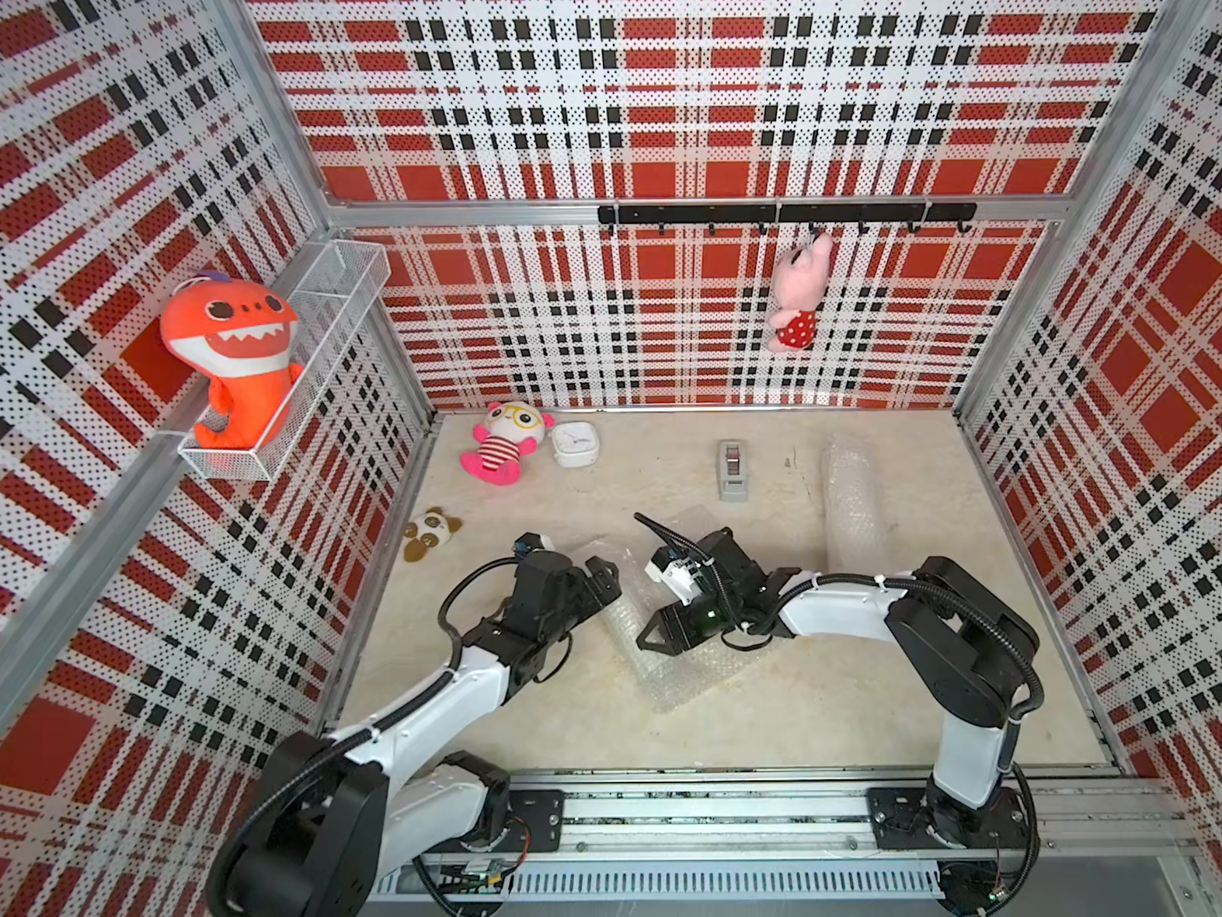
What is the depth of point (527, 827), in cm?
74.1
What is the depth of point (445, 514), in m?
1.068
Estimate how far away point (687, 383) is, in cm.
126.3
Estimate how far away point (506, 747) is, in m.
0.816
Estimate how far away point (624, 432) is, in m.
1.210
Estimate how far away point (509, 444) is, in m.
1.104
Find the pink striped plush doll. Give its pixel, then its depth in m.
(511, 430), 1.118 m
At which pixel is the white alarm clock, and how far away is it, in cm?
(576, 441), 114.1 cm
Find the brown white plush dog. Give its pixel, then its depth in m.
(432, 528), 1.013 m
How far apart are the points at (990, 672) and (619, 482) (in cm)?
74.7
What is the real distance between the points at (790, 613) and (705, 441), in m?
0.575
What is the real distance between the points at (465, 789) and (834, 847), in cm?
47.4
